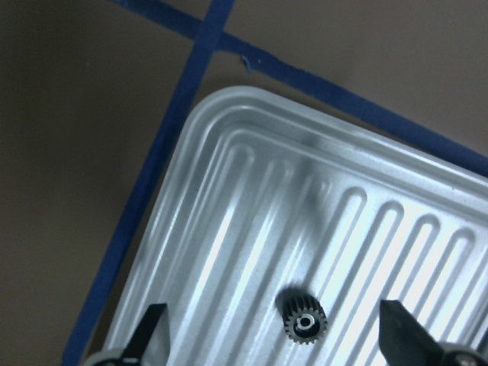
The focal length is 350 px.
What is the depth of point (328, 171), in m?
0.17
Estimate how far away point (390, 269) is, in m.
0.18
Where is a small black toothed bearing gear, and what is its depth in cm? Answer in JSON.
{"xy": [303, 316], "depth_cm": 17.6}
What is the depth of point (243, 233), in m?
0.18
